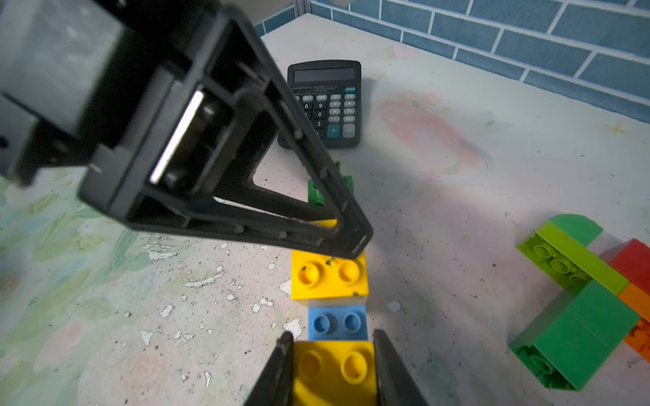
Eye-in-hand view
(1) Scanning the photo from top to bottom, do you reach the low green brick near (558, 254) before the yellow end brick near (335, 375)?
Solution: Yes
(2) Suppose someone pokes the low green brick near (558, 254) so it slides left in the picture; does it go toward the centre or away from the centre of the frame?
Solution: Toward the centre
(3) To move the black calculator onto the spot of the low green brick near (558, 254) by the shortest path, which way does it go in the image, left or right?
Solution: Right
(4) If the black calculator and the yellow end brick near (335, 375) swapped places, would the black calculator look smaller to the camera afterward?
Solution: No
